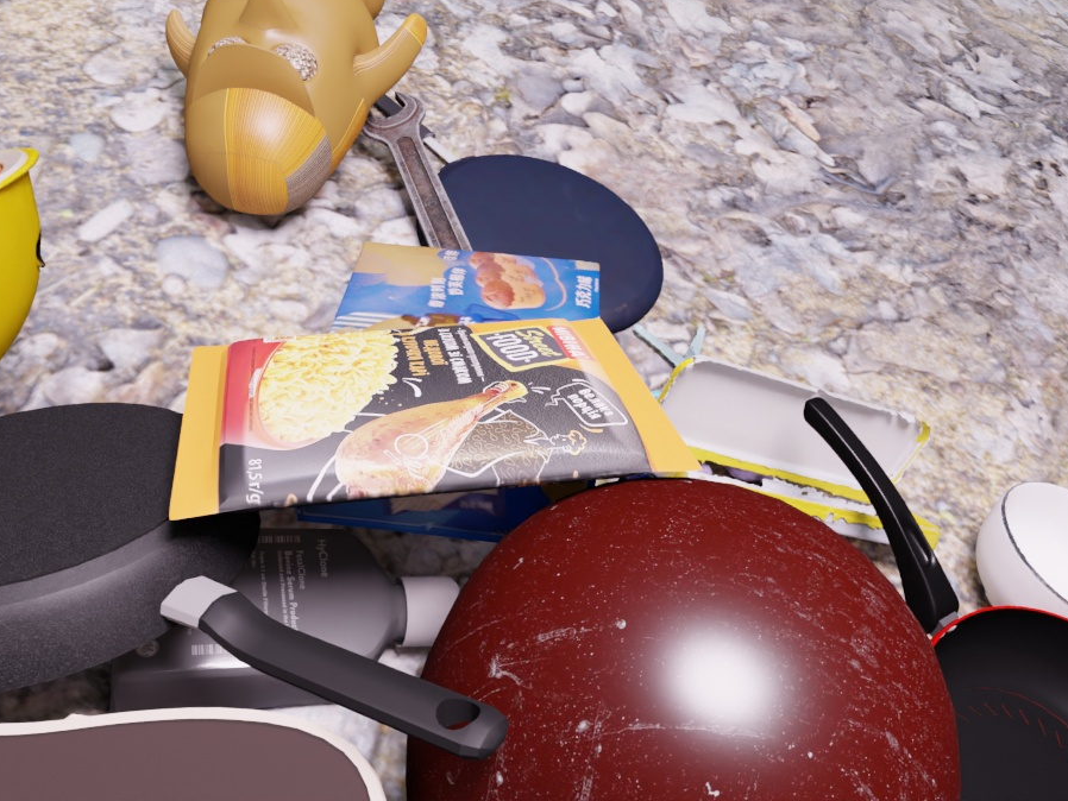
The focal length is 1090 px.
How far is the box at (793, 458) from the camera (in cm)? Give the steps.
Edge pixels: (663, 387), (899, 478)
True span ≈ 15.7 cm
Span in pixels = √((899 − 663)² + (478 − 387)²) = 253 px
Distance = focal length × true span / span in pixels = 1090 × 15.7 / 253 = 67.6 cm
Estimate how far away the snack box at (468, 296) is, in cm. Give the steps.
Edge pixels: (479, 253), (426, 535)
True span ≈ 16.7 cm
Span in pixels = √((479 − 426)² + (535 − 253)²) = 287 px
Distance = focal length × true span / span in pixels = 1090 × 16.7 / 287 = 63.4 cm
